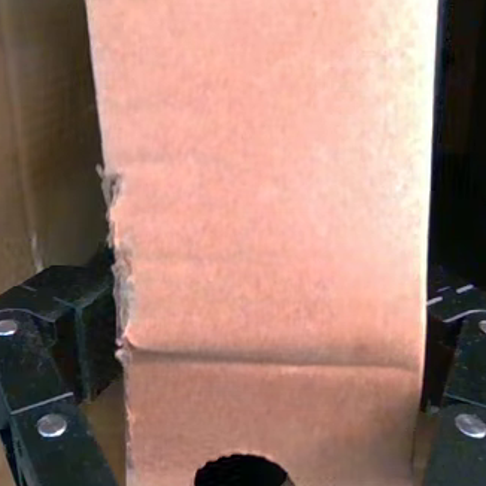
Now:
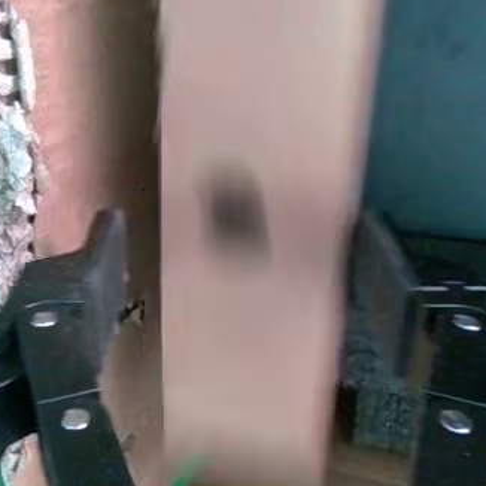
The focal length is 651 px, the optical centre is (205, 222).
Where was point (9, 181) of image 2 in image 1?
out of view
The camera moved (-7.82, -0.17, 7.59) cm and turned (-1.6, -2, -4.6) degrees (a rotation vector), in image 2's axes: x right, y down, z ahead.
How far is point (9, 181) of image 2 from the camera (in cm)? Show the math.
Same point in image 1: out of view, so can't triangulate
Estimated depth: about 15.0 cm
